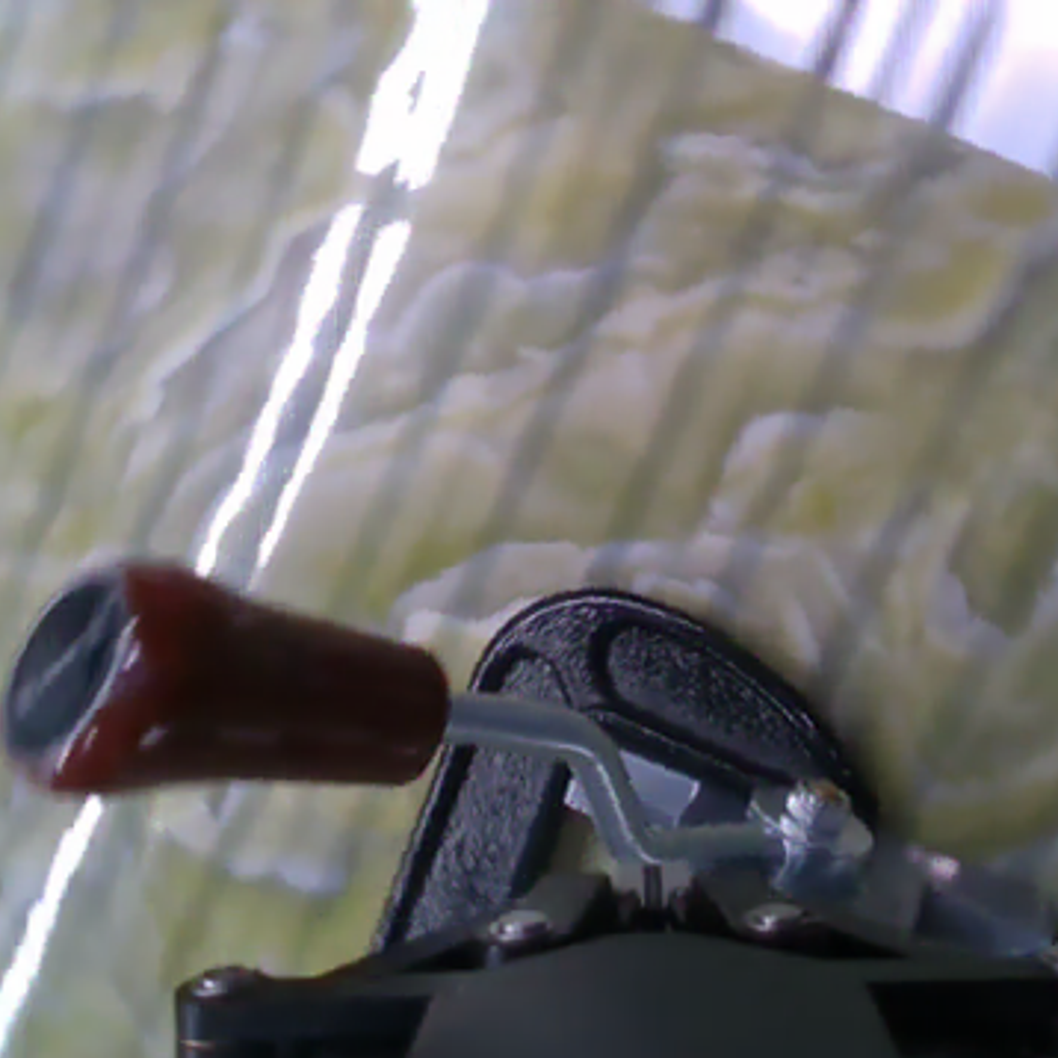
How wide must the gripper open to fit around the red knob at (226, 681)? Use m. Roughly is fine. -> 0.03 meters
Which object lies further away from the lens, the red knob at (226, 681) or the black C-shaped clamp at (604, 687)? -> the black C-shaped clamp
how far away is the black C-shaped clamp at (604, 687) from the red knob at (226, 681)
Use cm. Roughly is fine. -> 21 centimeters
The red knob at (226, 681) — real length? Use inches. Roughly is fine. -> 3 inches
